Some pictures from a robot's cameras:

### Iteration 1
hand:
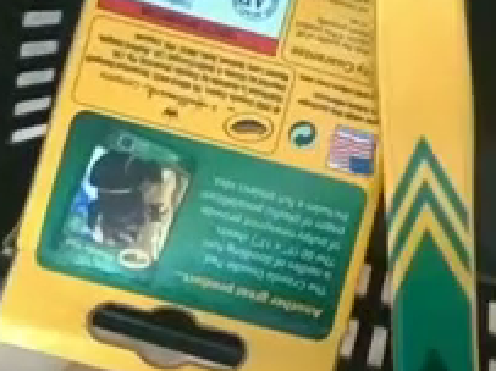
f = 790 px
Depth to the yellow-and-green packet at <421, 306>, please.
3 inches
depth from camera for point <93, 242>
7 inches
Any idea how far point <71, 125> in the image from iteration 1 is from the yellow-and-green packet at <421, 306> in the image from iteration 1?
4 inches
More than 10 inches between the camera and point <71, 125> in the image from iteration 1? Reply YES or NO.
NO

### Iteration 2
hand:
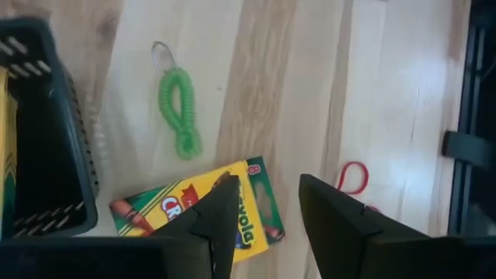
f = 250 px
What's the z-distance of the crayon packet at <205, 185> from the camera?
7 inches
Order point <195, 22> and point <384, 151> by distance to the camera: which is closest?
Point <195, 22>

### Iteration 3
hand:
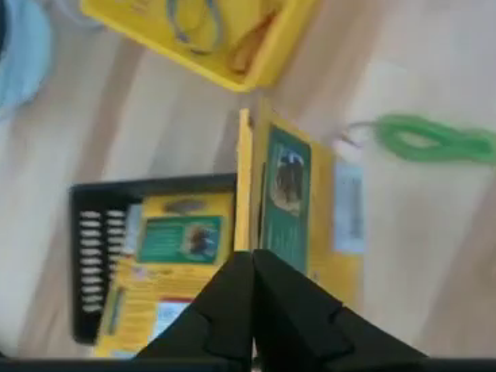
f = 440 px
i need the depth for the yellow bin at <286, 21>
10 inches
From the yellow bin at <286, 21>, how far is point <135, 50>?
6 inches
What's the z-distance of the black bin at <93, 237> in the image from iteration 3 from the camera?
12 inches
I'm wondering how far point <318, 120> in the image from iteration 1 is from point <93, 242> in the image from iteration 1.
2 inches
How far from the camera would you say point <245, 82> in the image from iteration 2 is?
8 inches
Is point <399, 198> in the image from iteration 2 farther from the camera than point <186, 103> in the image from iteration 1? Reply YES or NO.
YES
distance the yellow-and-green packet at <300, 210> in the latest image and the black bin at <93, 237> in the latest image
8 inches
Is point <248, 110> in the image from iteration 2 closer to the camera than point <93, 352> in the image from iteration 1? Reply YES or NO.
NO
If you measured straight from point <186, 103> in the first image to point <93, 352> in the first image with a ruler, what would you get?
2 inches
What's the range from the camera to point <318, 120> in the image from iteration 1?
6 inches
